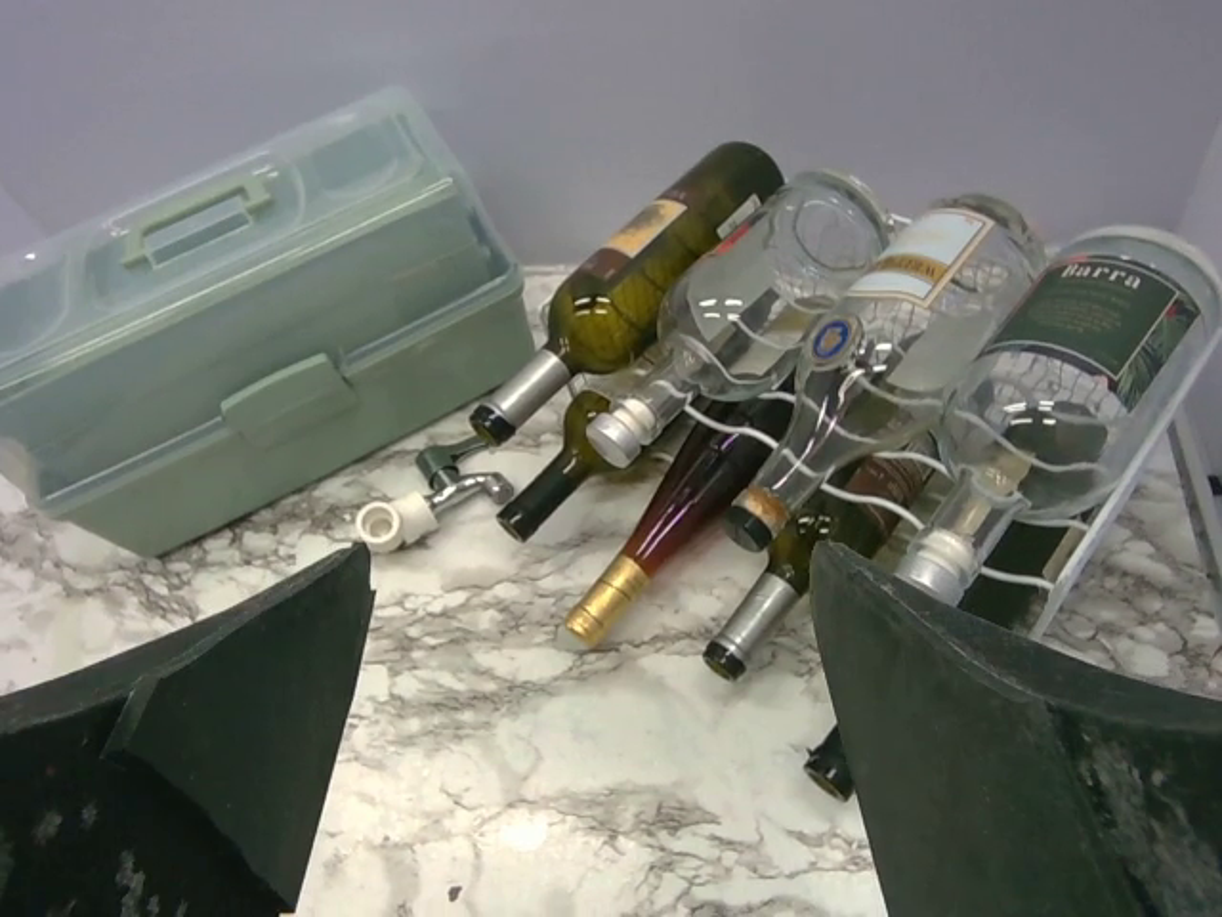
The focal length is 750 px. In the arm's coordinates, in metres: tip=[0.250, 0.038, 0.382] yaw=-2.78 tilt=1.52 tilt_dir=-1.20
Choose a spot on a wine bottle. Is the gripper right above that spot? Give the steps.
Wine bottle: at (715, 467)
Going straight down, the gripper lands at: (732, 870)
Gap right in the image ≈ 0.017 m (measured parallel to the ground, though from here the point appears left of the landing spot)
Gap up in the image ≈ 0.247 m
Image right, in the arm's axes = (cos(yaw), sin(yaw)) = (cos(-2.78), sin(-2.78)) = (-0.935, -0.354)
Image up, in the arm's axes = (-sin(yaw), cos(yaw)) = (0.354, -0.935)
Move = gap right · image right + gap up · image up = 0.017 · (-0.935, -0.354) + 0.247 · (0.354, -0.935) = (0.072, -0.237) m
Goal = tip + move = (0.250, 0.038) + (0.072, -0.237) = (0.322, -0.199) m
Length of the move = √(0.072² + (-0.237)²) = 0.248 m
Lined up (within 0.02 m)? 0.248 ≥ 0.02, so no
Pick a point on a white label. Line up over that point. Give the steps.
White label: at (930, 249)
Going straight down, the gripper lands at: (732, 870)
Gap right in the image ≈ 0.158 m
Gap up in the image ≈ 0.282 m
Image right, in the arm's axes = (cos(yaw), sin(yaw)) = (cos(-2.78), sin(-2.78)) = (-0.935, -0.354)
Image up, in the arm's axes = (-sin(yaw), cos(yaw)) = (0.354, -0.935)
Move = gap right · image right + gap up · image up = 0.158 · (-0.935, -0.354) + 0.282 · (0.354, -0.935) = (-0.048, -0.320) m
Goal = tip + move = (0.250, 0.038) + (-0.048, -0.320) = (0.202, -0.282) m
Length of the move = √((-0.048)² + (-0.320)²) = 0.324 m
Lined up to begin with (within 0.02 m)? 0.324 ≥ 0.02, so no
